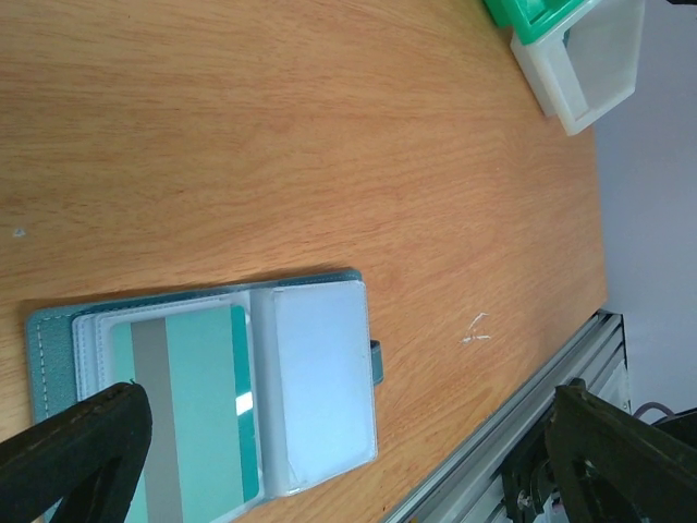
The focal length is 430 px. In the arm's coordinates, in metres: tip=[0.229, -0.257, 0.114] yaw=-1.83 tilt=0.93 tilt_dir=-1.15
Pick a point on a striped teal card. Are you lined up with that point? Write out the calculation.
Striped teal card: at (187, 356)
Spot straight below the gripper: (168, 359)
Gap right in the picture ≈ 0.007 m
Gap up in the picture ≈ 0.000 m
Picture right, in the arm's axes = (cos(yaw), sin(yaw)) = (cos(-1.83), sin(-1.83)) = (-0.256, -0.967)
Picture up, in the arm's axes = (-sin(yaw), cos(yaw)) = (0.967, -0.256)
Move = gap right · picture right + gap up · picture up = 0.007 · (-0.256, -0.967) + 0.000 · (0.967, -0.256) = (-0.002, -0.007) m
Target = tip + move = (0.229, -0.257) + (-0.002, -0.007) = (0.227, -0.264) m
Length of the move = √((-0.002)² + (-0.007)²) = 0.007 m
Lined up (within 0.02 m)? 0.007 < 0.02, so yes
